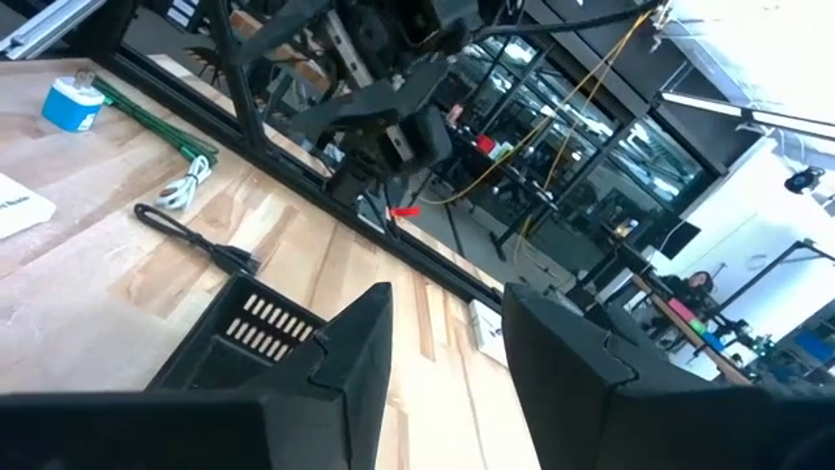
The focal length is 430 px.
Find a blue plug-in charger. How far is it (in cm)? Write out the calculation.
Location: (73, 102)
Edge pixels: (61, 126), (82, 84)
Span in pixels = sqrt((82 - 61)**2 + (126 - 84)**2) = 47 px
Physical span ~ 4.4 cm
Distance = focal length * physical span / span in pixels = 430 * 4.4 / 47 = 40.3 cm
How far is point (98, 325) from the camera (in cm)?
26.9
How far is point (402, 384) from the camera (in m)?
0.42
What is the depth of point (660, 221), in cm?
396.4
